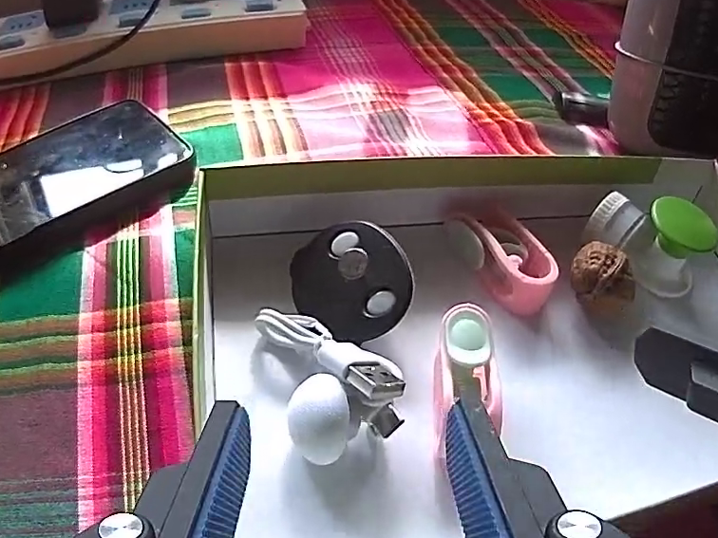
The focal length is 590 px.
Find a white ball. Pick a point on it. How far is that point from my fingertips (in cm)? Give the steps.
Where the fingertips would meet: pixel (344, 418), depth ≈ 13.1 cm
White ball: pixel (317, 413), depth ≈ 15.5 cm
Ahead = object depth − fingertip depth = 15.5 − 13.1 = 2.4 cm
Right of the fingertips ≈ -0.7 cm
Down from the fingertips ≈ 0.5 cm
Straight-line distance = √(ahead² + right² + down²) = √(2.4² + (-0.7)² + 0.5²) = 2.5 cm
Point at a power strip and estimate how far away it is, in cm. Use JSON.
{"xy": [117, 32], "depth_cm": 32.2}
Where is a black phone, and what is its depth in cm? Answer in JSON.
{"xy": [33, 198], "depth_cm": 22.9}
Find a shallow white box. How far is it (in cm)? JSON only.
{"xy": [592, 437], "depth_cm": 18.0}
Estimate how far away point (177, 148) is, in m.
0.258
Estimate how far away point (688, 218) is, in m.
0.216
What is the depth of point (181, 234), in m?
0.234
